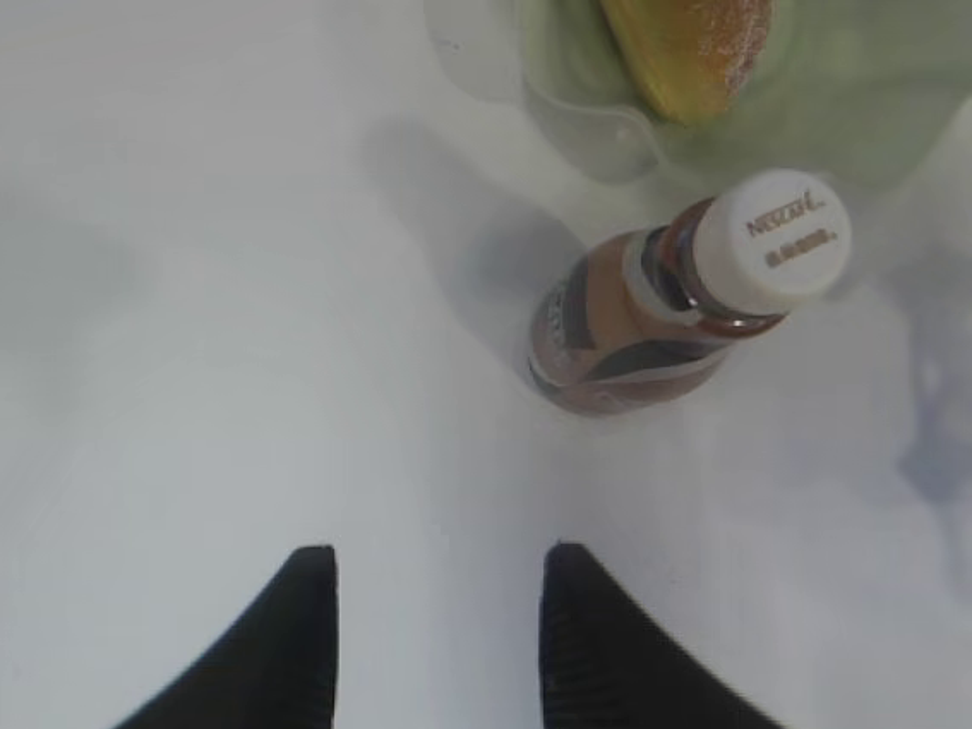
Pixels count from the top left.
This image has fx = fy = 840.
1. Where do I need to move, side to side and up and down, to be pointing at the coffee seen at column 681, row 290?
Right: 2.5 inches / up: 0.6 inches.
2. Question for the scene: gripper goes 2 inches ahead in its facing direction — is the coffee seen at column 681, row 290 still beyond it? Answer yes or no.
Yes.
